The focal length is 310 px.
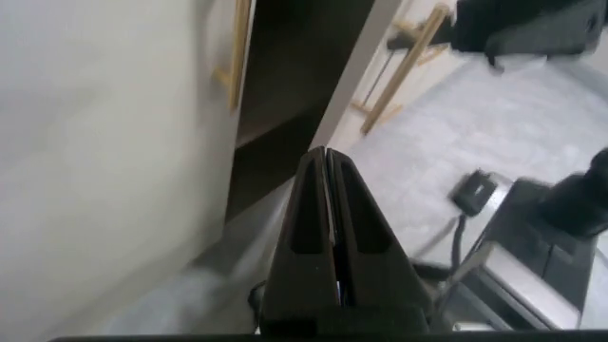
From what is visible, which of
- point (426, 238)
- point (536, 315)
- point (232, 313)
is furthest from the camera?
point (426, 238)

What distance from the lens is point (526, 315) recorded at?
0.37 meters

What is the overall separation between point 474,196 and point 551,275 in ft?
2.39

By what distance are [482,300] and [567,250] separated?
16.1 centimetres

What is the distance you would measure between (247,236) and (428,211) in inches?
24.02

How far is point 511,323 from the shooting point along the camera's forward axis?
384mm

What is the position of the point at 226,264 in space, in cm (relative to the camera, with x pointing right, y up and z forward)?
(-18.1, -20.8, 73.3)

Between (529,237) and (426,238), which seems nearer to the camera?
(529,237)

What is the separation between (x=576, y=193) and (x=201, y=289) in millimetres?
696

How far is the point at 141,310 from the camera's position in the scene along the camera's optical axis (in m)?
0.62

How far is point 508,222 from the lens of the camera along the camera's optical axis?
458mm

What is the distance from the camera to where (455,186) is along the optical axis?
1.14 meters

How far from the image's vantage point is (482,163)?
4.137 ft

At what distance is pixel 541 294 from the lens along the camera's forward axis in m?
0.39

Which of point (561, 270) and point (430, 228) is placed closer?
point (561, 270)

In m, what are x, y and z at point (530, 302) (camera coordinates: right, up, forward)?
(0.278, -0.154, 0.376)

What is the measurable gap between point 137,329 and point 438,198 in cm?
95.4

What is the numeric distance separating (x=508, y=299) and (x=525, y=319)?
2.7cm

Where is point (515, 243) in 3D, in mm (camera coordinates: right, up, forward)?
(299, -95, 434)

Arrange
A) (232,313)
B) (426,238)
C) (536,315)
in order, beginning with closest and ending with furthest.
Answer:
(536,315)
(232,313)
(426,238)

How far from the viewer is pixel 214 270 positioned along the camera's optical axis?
0.71 meters

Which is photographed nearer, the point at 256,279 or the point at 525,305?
the point at 525,305

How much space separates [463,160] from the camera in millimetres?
1234
